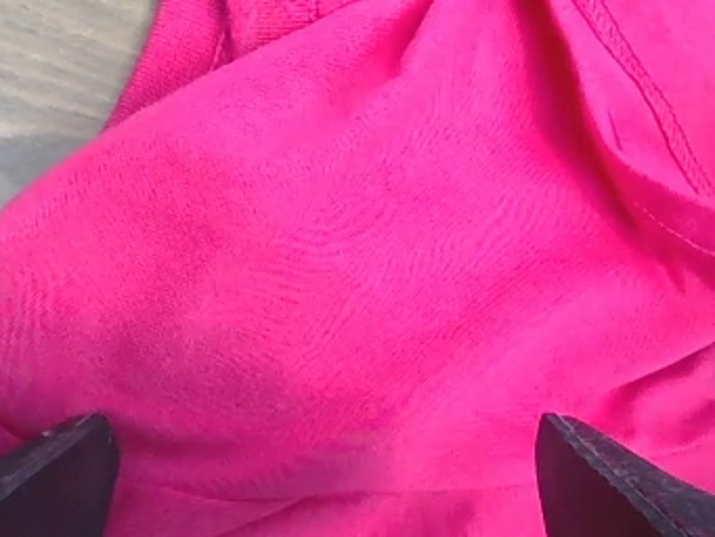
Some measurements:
What's the camera's distance to point (x=544, y=301)? Answer in inches. Number only.
8.0
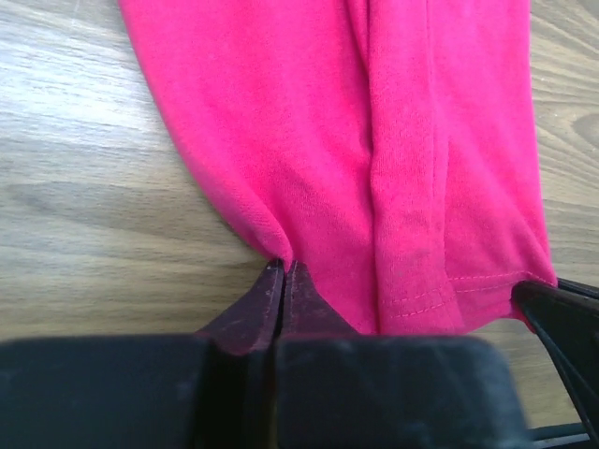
What's the camera's distance to point (x=211, y=276)? Answer in inches. Number only.
5.4
